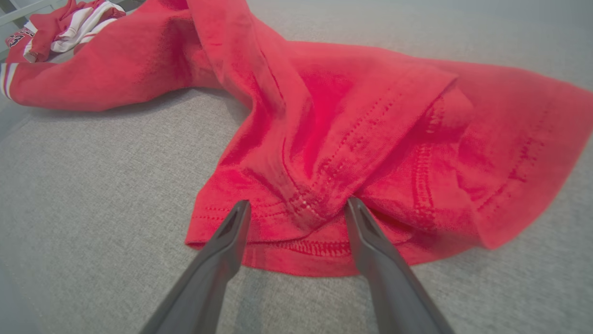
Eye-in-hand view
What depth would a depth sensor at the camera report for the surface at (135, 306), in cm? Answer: 11.1
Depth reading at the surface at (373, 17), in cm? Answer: 26.7
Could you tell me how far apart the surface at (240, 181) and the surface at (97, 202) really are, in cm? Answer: 10.3
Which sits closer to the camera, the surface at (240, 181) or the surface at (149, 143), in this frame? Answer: surface at (240, 181)
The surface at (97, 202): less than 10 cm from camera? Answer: nope
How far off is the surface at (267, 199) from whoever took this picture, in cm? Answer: 11.7
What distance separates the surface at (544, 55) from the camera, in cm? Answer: 18.7
